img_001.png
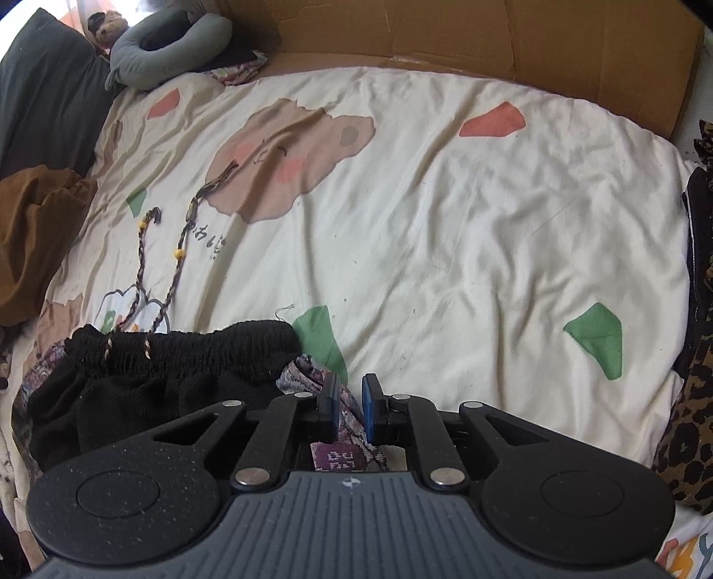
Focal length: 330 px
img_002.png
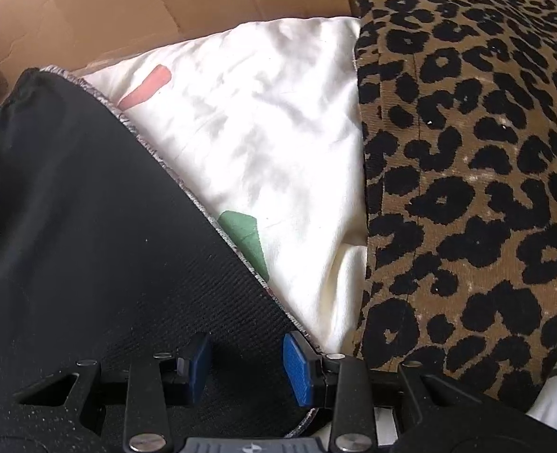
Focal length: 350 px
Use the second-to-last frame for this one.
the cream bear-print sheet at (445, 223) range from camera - 25cm
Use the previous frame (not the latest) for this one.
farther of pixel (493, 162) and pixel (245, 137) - Pixel (245, 137)
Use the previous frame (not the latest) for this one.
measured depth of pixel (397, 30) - 39cm
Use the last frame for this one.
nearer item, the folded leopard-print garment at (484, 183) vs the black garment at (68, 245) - The folded leopard-print garment
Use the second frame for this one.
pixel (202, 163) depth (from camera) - 25cm
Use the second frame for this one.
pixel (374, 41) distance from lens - 18cm
